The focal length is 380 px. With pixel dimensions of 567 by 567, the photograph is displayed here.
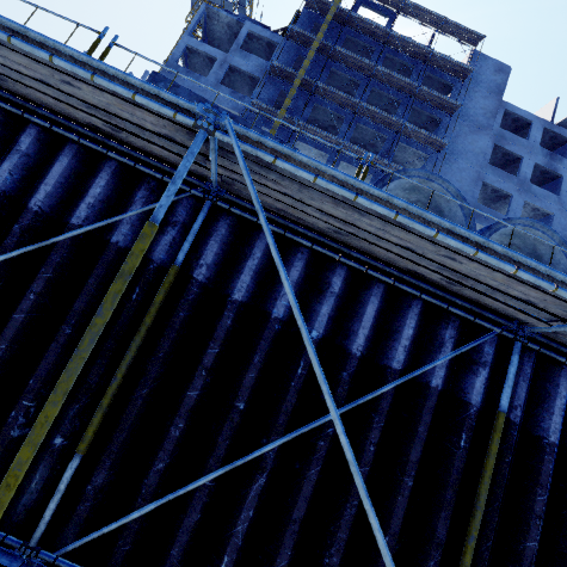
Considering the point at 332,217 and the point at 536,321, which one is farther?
the point at 536,321

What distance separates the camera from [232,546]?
156 inches

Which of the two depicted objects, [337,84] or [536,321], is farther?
[337,84]

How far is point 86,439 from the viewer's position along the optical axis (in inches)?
148

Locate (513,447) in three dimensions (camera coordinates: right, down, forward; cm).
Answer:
(264, 185, 464)

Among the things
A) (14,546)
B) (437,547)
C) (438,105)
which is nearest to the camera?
(14,546)

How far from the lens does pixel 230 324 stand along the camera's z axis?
4305mm

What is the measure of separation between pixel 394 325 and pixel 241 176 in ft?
8.27

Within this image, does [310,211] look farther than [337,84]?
No

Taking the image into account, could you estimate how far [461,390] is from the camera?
15.4 feet

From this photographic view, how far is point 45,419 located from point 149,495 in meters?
1.97

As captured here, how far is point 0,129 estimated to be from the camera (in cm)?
428

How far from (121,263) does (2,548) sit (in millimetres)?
2806

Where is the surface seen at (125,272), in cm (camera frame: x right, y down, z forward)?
(-109, -8, 260)

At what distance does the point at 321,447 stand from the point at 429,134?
1275 inches

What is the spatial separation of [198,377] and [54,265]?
2.00m

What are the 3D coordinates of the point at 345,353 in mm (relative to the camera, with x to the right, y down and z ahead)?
(707, 791, 4489)

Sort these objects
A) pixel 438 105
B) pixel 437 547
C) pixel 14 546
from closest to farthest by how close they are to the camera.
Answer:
pixel 14 546, pixel 437 547, pixel 438 105

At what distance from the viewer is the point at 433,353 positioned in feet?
15.3

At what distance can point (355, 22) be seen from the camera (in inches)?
1283

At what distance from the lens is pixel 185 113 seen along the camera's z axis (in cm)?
307

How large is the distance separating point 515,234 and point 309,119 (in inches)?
1276

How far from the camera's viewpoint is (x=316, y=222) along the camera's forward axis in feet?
13.6
